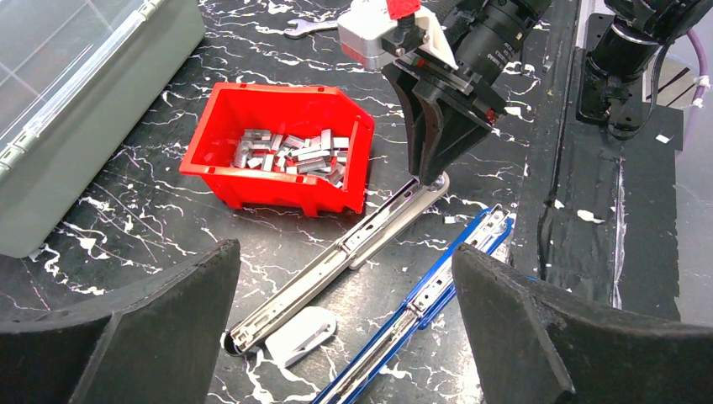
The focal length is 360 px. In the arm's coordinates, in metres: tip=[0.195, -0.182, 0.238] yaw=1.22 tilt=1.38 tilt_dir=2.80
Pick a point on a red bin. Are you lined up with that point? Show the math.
Red bin: at (295, 111)
Going straight down, the gripper lands at: (362, 337)
Offset right in the image ≈ -0.072 m
Offset up in the image ≈ 0.241 m
Image right, in the arm's axes = (cos(yaw), sin(yaw)) = (cos(1.22), sin(1.22)) = (0.344, 0.939)
Image up, in the arm's axes = (-sin(yaw), cos(yaw)) = (-0.939, 0.344)
Move = offset right × image right + offset up × image up = -0.072 × (0.344, 0.939) + 0.241 × (-0.939, 0.344) = (-0.251, 0.015) m
Target = tip + move = (0.195, -0.182) + (-0.251, 0.015) = (-0.056, -0.167) m
Length of the move = √((-0.251)² + 0.015²) = 0.251 m
Lined up (within 0.02 m)? 0.251 ≥ 0.02, so no
